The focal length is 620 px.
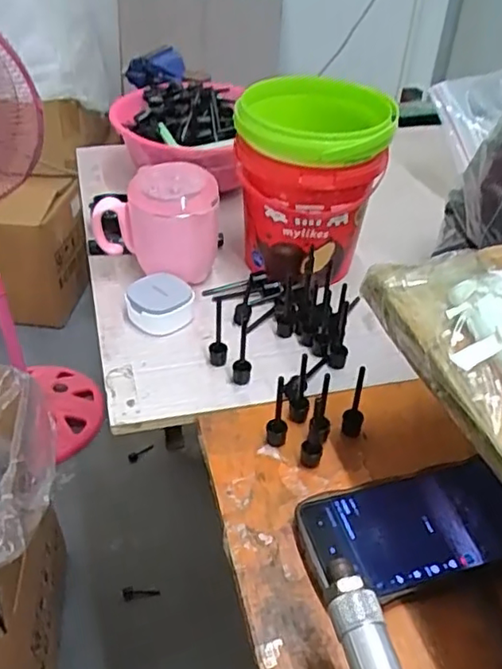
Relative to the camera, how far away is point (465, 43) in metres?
1.689

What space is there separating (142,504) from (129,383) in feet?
2.688

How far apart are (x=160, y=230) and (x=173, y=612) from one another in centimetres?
79.8

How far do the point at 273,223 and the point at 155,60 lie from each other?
0.403 m

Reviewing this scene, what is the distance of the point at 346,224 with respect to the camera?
559 mm

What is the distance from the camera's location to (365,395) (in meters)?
0.486

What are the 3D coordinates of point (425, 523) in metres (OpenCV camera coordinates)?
(0.110, 0.119, 0.383)

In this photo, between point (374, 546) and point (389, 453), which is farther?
point (389, 453)

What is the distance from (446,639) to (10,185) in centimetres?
96.7

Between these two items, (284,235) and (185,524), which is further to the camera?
(185,524)

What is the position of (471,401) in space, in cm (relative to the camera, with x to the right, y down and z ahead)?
(10.8, 3.3, 30.3)

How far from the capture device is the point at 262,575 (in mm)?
368

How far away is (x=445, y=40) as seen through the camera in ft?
5.576

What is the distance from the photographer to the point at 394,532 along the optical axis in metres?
0.379

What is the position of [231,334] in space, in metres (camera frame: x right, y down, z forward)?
(-0.017, 0.000, 0.553)

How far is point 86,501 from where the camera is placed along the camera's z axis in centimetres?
125.3

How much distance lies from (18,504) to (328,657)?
49.2 centimetres

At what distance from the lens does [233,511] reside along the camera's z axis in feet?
1.316

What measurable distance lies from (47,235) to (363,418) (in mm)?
1152

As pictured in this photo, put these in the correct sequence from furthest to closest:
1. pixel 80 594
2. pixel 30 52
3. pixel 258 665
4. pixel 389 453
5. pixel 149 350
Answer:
pixel 30 52 > pixel 80 594 > pixel 149 350 > pixel 389 453 > pixel 258 665

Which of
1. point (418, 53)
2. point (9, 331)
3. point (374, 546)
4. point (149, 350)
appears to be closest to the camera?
point (374, 546)

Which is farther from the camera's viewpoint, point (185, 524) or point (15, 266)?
point (15, 266)

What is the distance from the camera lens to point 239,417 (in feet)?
1.523
